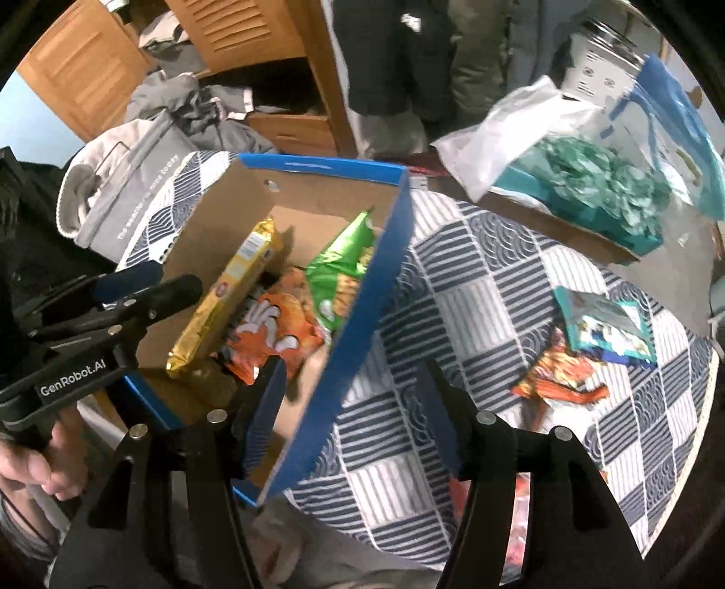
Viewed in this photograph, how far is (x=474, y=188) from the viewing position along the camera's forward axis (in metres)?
0.38

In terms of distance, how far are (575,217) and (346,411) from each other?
0.43 m

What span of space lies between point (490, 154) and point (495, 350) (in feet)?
0.92

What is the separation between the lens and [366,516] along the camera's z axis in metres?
0.22

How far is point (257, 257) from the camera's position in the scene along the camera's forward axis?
29.8 centimetres

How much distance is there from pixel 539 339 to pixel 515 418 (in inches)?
3.54

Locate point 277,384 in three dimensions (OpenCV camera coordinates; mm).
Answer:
(-29, 36, 105)

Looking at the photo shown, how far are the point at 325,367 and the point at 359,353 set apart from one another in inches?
2.85

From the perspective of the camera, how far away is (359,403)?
10.28 inches

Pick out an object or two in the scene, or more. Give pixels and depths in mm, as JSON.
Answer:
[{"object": "patterned worktop", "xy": [476, 290], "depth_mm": 279}]

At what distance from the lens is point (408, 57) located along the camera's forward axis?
13.52 inches

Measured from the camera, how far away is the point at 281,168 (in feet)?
0.96

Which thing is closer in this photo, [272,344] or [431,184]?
[272,344]

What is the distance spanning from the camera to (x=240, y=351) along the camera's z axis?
0.23 m

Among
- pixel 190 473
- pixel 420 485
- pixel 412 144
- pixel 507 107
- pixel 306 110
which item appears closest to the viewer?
pixel 190 473

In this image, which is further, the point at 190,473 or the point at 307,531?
the point at 307,531

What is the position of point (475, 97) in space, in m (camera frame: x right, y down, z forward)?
(0.191, -0.300, 0.320)

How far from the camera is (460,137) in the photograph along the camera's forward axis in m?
0.38
